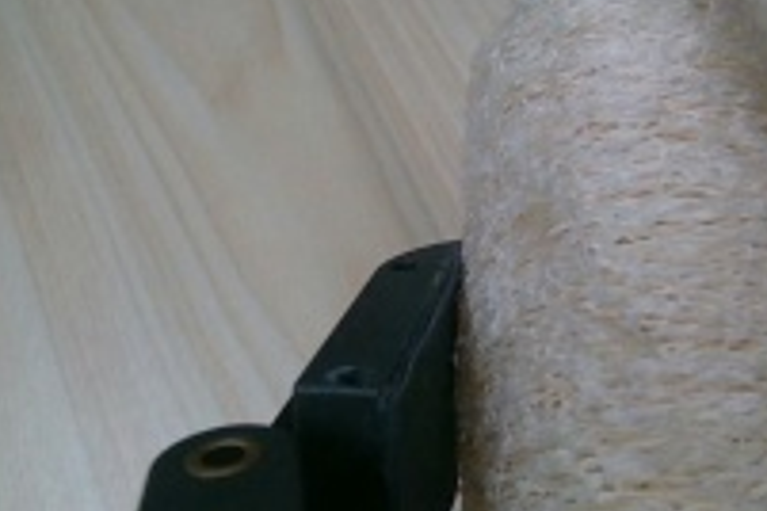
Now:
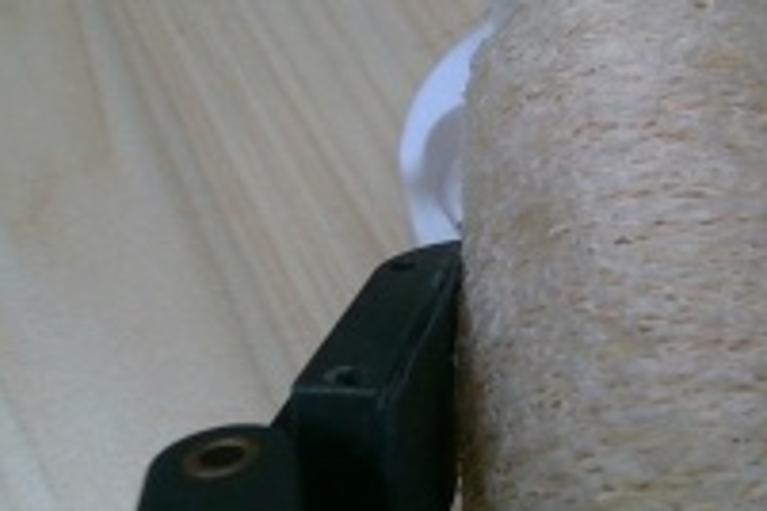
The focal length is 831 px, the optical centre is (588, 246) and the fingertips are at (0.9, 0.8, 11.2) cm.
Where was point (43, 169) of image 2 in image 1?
[234, 62]
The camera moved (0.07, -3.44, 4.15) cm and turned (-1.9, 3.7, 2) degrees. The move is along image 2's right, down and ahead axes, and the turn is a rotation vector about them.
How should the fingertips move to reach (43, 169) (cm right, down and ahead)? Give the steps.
In image 1: (234, 62)
Lens distortion: small
With the camera's turn undone = (234, 62) rotated by (1.9, -3.7, -2) degrees = (159, 41)
Parallax in y = 41 - 169 = -128 px
Pixels from centre = 41 - 246 = -205 px
Depth = (focal length * move down - pixels from centre * move ahead) / parallax = (831 * (-3.44) - (-205) * 4.15) / (-128) = (-2858.64 - (-850.75)) / (-128) = -2007.89 / (-128) = 15.7 cm
Right of the camera = (x - centre x) * depth / focal length = (43 - 588) * 15.7 / 831 = -10.3 cm
Down from the camera = (y - centre y) * depth / focal length = (169 - 246) * 15.7 / 831 = -1.5 cm
From the fingertips = (right, down, depth) - fingertips = (-10.3, -1.5, 15.7) - (0.9, 0.8, 11.2) = (-11.2, -2.3, 4.5) cm
Between the fingers? no
